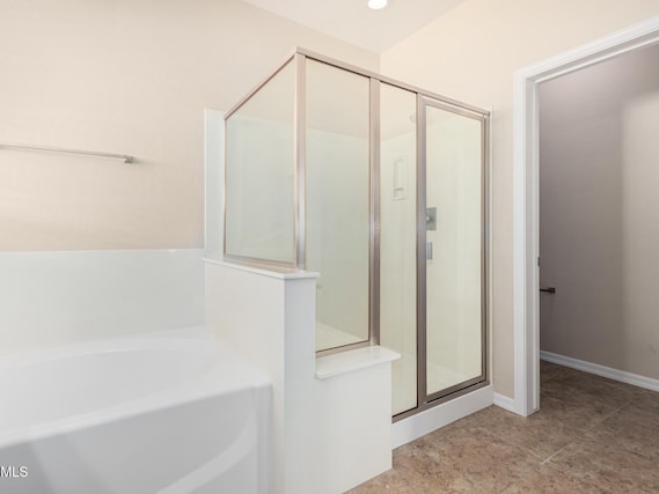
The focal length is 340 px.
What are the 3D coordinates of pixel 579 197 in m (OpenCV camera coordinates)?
(1.92, -0.38, 2.68)

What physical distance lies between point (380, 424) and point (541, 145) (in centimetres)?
266

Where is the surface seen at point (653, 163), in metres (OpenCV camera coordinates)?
(2.12, -0.55, 2.30)

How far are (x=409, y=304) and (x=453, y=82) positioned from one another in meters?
1.59

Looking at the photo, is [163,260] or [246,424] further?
[163,260]

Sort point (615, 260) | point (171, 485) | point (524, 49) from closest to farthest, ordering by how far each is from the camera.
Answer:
1. point (171, 485)
2. point (524, 49)
3. point (615, 260)

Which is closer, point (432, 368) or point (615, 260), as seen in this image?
point (432, 368)

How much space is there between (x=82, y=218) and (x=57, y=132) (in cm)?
45

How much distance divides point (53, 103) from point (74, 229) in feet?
2.12

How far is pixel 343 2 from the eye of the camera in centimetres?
229

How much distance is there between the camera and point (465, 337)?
2.20 m

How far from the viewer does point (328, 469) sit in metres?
1.34

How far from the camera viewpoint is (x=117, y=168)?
1.82m

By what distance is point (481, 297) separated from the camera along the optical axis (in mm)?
2188

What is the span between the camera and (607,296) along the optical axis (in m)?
2.55

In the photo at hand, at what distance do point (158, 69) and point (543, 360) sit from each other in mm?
3603

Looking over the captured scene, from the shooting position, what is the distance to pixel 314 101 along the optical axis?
160 cm

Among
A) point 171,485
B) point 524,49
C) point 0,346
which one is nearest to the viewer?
point 171,485

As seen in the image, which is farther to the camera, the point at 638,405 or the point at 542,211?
the point at 542,211

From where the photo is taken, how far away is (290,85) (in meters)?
1.52

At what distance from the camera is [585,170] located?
2.63 m

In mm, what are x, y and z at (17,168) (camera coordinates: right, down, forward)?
(-1531, -387, 1593)

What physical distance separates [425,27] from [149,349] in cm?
288
